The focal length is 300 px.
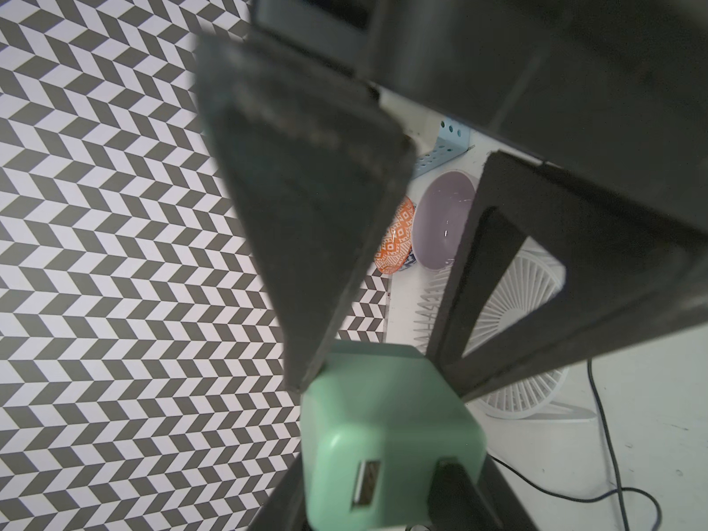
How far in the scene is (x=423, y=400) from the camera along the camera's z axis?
0.07m

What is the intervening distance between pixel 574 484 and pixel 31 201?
2.033 ft

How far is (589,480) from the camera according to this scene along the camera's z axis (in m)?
0.24

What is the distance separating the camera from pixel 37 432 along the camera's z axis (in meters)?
0.34

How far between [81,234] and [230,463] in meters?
0.43

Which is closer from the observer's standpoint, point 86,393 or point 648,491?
point 648,491

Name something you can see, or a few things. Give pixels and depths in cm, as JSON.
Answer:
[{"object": "lilac bowl", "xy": [442, 220], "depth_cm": 40.4}]

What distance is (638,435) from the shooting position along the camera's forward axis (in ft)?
0.72

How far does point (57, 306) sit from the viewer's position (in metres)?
0.36

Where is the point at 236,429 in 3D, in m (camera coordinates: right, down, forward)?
(-0.182, 0.241, 0.452)

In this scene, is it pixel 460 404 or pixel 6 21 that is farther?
pixel 6 21

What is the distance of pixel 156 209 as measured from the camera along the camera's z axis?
1.321ft

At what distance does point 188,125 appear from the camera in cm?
41.9

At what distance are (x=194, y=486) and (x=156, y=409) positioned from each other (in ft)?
1.45

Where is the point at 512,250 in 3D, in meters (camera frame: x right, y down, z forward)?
(0.053, -0.005, 0.099)

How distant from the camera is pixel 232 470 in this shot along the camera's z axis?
71 mm

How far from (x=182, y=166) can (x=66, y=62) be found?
14.5 centimetres

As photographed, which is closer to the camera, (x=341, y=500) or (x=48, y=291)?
(x=341, y=500)
